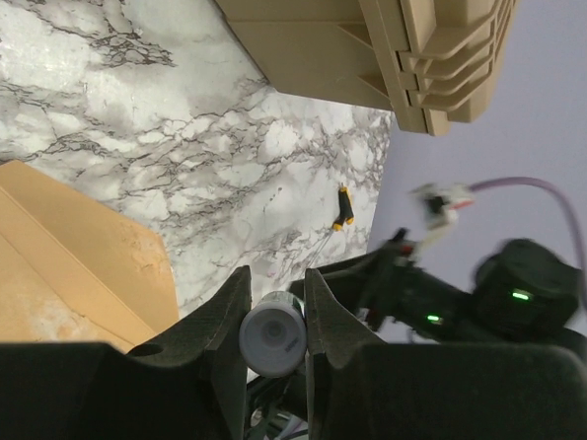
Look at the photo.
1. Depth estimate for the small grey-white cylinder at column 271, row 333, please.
107 mm.
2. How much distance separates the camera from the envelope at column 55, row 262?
265 mm.
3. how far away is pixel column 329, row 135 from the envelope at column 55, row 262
396 mm.
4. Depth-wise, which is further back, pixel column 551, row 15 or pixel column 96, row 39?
Pixel column 551, row 15.
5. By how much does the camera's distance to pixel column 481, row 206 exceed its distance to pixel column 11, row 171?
502 mm.
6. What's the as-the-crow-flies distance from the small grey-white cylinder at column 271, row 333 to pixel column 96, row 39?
246 mm.
